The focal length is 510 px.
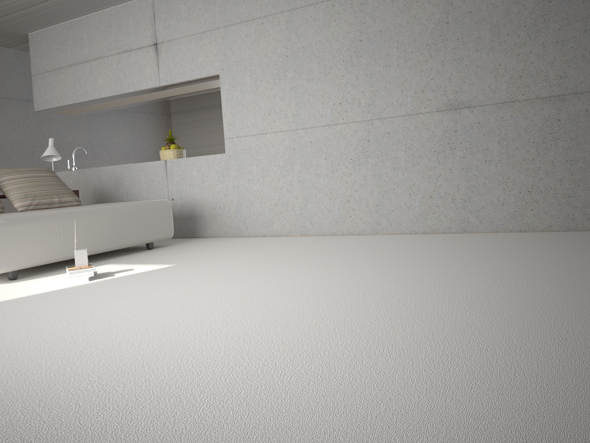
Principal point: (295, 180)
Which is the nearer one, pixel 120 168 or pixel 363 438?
pixel 363 438

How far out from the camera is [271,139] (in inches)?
229

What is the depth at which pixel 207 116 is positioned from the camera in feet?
37.0

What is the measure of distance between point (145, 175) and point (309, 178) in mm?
2408

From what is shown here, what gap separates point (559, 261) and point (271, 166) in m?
3.33

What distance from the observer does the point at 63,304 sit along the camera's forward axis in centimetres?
305

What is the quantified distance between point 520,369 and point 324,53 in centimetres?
436

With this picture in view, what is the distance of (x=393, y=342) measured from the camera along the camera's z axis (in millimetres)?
1917

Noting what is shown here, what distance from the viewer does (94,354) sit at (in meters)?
2.06

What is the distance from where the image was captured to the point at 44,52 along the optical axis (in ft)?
24.8

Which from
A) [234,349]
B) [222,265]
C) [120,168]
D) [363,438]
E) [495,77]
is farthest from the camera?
[120,168]

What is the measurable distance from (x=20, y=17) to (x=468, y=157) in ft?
20.3

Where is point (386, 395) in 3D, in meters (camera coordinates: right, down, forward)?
(0.26, 0.62, 1.47)

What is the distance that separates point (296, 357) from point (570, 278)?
1.72 metres

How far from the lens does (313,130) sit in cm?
556

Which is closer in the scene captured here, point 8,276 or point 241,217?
point 8,276

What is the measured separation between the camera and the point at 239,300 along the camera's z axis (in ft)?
9.17

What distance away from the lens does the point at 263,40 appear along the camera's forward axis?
5.81m

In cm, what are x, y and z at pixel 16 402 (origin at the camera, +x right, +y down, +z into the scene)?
(-89, 71, 163)

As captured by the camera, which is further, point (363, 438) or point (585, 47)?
point (585, 47)

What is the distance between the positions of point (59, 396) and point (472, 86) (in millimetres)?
4261

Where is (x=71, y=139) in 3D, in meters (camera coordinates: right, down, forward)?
(-4.09, -0.75, 9.32)

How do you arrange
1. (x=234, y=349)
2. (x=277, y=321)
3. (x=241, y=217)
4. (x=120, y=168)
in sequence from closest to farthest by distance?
(x=234, y=349)
(x=277, y=321)
(x=241, y=217)
(x=120, y=168)
